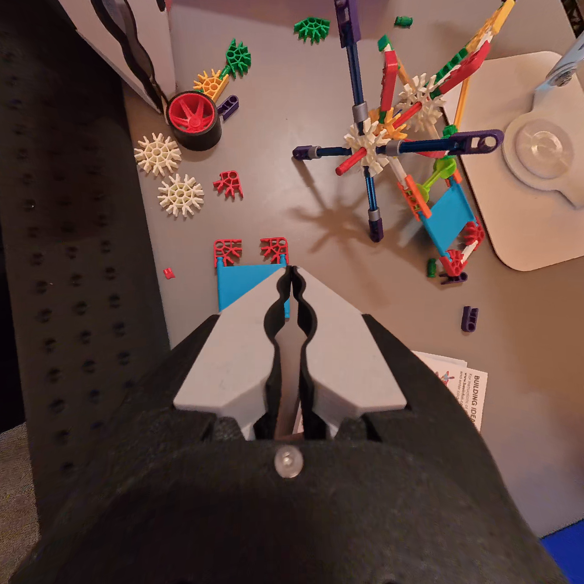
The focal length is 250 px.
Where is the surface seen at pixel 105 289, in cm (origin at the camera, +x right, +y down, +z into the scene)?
(-14.0, -0.2, 18.4)

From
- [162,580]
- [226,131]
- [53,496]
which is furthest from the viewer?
[226,131]

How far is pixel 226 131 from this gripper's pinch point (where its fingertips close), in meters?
0.17

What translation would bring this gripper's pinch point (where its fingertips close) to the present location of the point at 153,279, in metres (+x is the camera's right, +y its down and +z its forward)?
(-0.114, 0.005, 0.048)

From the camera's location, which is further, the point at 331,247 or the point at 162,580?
the point at 331,247

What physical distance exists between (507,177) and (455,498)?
1.041 feet

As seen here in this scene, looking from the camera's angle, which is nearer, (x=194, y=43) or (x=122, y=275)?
(x=122, y=275)

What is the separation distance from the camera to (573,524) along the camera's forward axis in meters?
0.21

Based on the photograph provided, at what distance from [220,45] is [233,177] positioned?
13.9cm

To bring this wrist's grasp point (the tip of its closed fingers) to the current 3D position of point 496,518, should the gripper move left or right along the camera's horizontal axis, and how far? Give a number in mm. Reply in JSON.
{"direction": "right", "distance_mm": 37}

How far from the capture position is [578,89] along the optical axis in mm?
269

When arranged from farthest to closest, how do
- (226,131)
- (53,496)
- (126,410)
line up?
(226,131) > (53,496) > (126,410)

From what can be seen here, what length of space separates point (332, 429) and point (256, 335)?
13.3cm

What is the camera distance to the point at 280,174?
23.0cm

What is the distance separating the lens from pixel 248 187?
0.23m

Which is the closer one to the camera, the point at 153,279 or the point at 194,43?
the point at 153,279

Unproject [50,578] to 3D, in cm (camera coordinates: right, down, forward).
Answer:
(-3.7, 4.4, 3.8)

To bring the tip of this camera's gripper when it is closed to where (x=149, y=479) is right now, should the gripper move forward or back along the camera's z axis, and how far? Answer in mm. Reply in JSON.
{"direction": "back", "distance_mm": 106}

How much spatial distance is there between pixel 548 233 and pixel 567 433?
18.9 cm

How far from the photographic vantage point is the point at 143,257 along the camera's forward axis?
0.653 feet

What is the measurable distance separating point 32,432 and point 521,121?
0.50m

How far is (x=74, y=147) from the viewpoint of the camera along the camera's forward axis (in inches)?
7.67

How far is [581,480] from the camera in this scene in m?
0.22

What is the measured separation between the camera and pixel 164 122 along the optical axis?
22.5 centimetres

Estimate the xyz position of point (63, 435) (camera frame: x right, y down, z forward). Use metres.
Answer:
(-0.157, 0.099, 0.169)

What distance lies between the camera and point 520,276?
9.41 inches

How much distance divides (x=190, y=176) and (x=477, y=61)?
0.745 ft
